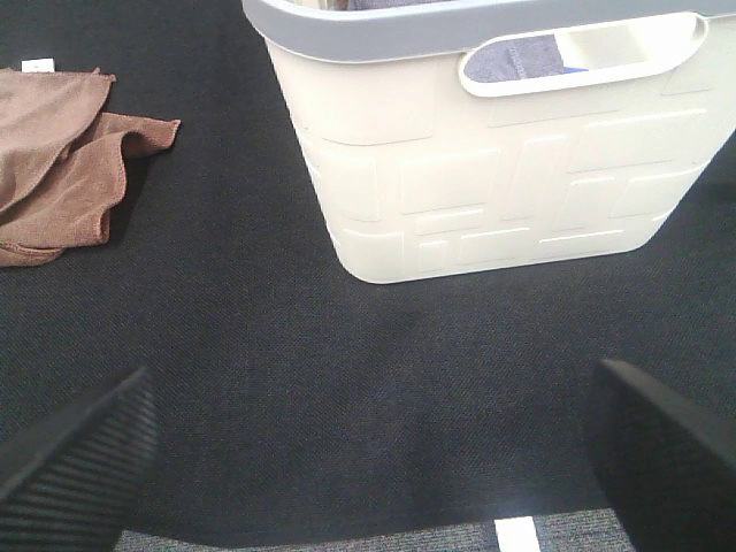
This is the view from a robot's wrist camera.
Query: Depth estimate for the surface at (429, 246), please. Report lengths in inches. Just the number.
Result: 13.3
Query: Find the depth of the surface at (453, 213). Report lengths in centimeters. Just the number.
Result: 30.8
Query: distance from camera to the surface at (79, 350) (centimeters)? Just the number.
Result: 36.6
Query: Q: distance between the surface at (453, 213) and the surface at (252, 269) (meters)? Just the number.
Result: 0.154
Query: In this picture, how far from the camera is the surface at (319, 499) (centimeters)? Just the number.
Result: 30.9
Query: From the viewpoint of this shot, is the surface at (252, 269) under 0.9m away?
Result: yes
